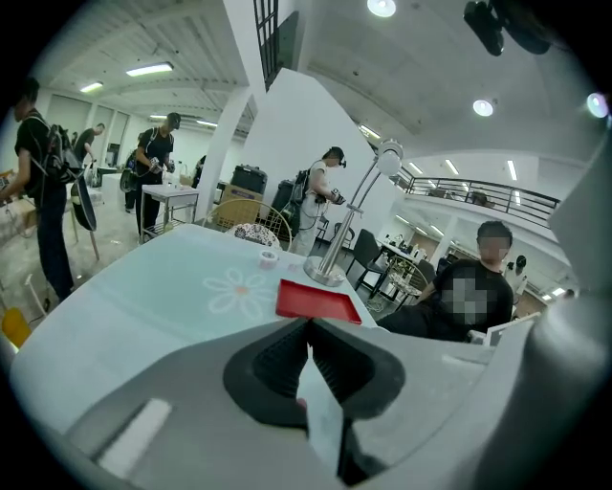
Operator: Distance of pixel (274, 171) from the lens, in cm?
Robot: 274
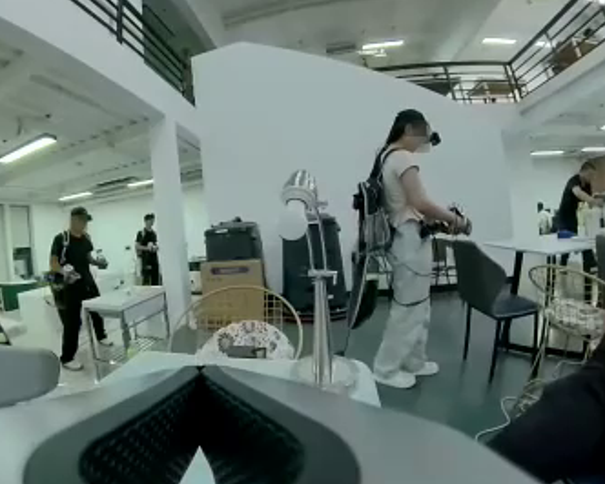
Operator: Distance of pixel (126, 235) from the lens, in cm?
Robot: 475
